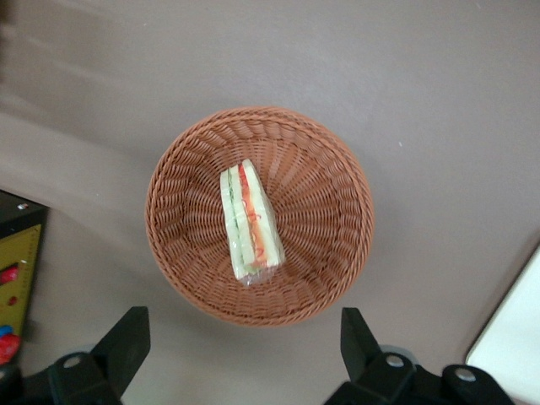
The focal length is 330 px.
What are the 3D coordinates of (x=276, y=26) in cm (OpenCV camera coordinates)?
(0.5, -22.8, 41.1)

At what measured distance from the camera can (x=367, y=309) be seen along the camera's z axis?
499 millimetres

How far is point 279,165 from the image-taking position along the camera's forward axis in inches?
17.21

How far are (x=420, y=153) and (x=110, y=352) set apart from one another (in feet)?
1.419

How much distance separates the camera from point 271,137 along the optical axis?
1.409 feet

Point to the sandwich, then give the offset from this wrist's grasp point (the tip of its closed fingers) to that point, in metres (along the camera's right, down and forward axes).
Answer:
(251,221), offset (-0.012, -0.036, 0.213)

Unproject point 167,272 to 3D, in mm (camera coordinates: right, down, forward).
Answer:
(-143, 90, 445)

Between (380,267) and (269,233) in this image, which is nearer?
(269,233)

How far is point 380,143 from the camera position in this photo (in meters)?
0.439

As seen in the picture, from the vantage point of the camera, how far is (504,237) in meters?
0.460

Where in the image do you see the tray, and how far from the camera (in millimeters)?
(510, 333), 492 millimeters

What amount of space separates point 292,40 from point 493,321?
1.621 ft

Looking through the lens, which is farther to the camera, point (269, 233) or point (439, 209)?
point (439, 209)

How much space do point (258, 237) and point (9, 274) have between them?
0.357m

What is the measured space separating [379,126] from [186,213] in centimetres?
29.0

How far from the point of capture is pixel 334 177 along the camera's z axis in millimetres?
433

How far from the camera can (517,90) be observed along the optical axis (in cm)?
41.4

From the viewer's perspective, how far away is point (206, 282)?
471 mm

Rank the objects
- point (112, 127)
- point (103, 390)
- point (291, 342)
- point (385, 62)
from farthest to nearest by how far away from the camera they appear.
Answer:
point (291, 342), point (112, 127), point (385, 62), point (103, 390)
